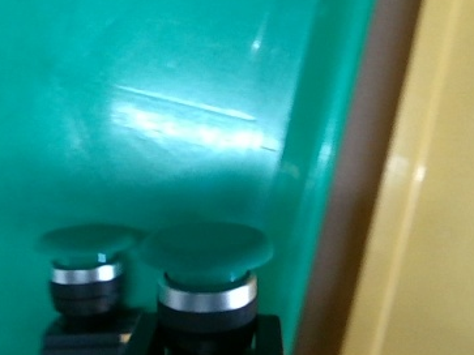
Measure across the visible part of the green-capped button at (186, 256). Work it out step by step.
Real size ≈ 4.1 cm
Edge pixels: (137, 256), (272, 256)
Size in the image = 272 − 137 = 135 px
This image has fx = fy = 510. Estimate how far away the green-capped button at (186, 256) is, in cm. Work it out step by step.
Distance = focal length × real size ÷ size in the image = 510 × 4.1 ÷ 135 = 15.5 cm
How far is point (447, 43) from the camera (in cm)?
20.4
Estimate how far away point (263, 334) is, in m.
0.14
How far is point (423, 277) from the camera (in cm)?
23.1
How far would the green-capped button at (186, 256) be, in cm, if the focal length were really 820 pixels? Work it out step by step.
Distance = focal length × real size ÷ size in the image = 820 × 4.1 ÷ 135 = 24.9 cm
